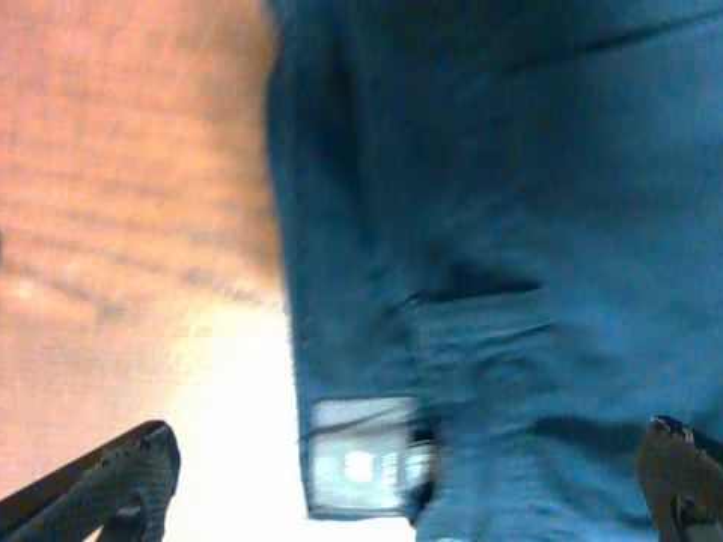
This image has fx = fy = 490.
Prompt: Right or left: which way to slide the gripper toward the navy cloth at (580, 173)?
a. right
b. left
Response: a

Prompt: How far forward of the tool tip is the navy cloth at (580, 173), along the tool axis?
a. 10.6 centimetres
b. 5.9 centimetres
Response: a

